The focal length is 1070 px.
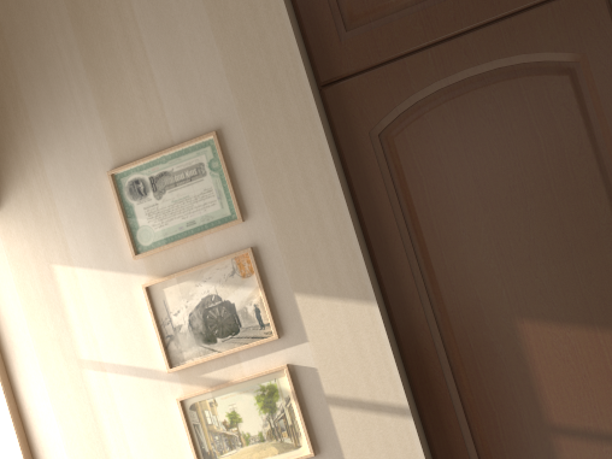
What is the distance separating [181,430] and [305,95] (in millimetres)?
760

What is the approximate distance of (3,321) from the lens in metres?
2.45

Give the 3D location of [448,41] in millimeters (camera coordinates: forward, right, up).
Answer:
(2150, 286, 375)

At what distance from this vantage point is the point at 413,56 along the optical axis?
2.17 meters

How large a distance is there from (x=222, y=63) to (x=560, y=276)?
2.71ft

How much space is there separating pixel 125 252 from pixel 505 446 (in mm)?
911

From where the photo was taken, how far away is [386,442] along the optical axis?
7.05 feet

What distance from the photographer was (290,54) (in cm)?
222

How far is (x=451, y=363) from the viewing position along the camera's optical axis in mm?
2151

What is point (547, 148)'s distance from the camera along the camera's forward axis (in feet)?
6.84

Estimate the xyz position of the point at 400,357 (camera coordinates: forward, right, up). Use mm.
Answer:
(2191, 195, -264)

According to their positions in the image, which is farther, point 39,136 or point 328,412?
point 39,136

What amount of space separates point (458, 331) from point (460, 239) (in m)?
0.19

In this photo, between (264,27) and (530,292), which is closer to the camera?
(530,292)

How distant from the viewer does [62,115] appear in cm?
240

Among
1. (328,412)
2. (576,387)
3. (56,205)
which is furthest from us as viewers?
(56,205)

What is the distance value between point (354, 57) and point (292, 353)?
24.5 inches

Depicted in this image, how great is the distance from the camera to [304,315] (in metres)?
2.21

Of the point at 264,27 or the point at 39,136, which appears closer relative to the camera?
the point at 264,27

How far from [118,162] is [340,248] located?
534 mm

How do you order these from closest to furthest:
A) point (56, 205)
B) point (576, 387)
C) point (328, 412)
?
point (576, 387) → point (328, 412) → point (56, 205)

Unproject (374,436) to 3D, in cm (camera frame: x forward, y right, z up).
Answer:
(216, 14, -42)

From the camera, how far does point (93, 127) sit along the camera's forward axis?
7.80 ft
